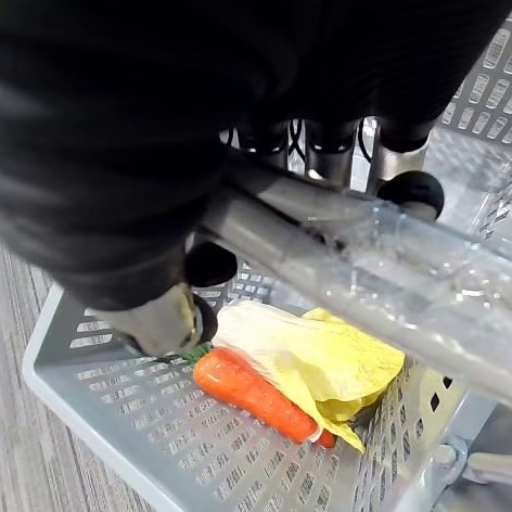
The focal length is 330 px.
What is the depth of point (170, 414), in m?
0.27
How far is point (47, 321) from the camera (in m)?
0.25
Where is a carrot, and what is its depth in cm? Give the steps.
Pixel: (261, 396)
Endpoints: (201, 358), (311, 437)
Span in pixels = √((311 − 201)² + (437 − 358)²) = 135 px
Physical span ≈ 13.2 cm
Depth = focal length × physical span ÷ span in pixels = 330 × 13.2 ÷ 135 = 32.3 cm
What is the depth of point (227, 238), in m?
0.08
